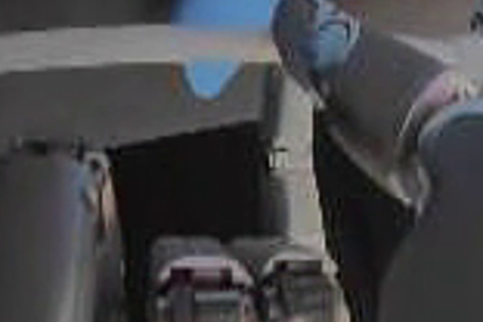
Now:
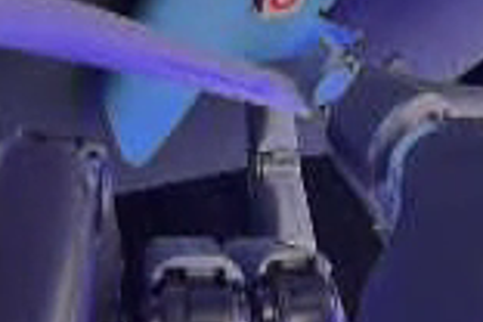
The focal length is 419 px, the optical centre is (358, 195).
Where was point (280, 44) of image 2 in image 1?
out of view
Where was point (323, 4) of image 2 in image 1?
out of view
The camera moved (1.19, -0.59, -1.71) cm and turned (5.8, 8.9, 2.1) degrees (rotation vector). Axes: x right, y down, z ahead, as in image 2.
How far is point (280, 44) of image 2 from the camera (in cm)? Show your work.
In image 1: out of view, so can't triangulate
Depth ≈ 24.5 cm
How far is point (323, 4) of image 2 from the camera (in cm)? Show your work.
In image 1: out of view, so can't triangulate
Depth ≈ 24.1 cm
